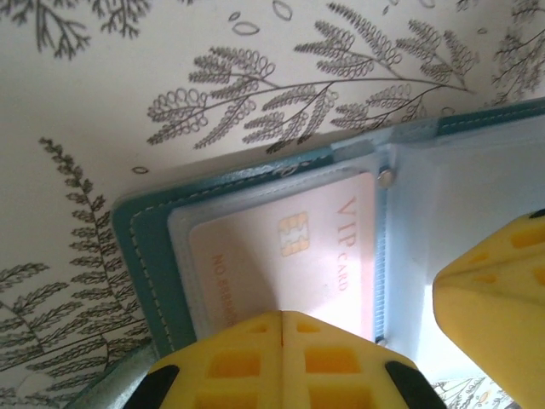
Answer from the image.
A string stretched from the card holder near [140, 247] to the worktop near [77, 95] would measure 3.5 centimetres.
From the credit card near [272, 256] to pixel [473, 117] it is 9.0 centimetres.
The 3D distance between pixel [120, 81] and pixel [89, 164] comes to 1.8 centimetres.
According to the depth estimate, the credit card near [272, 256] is 8.8 centimetres from the camera.
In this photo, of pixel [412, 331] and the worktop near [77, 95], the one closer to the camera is the worktop near [77, 95].
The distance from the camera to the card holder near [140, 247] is 7.7 centimetres.
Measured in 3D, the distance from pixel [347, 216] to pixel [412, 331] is 5.5 centimetres.
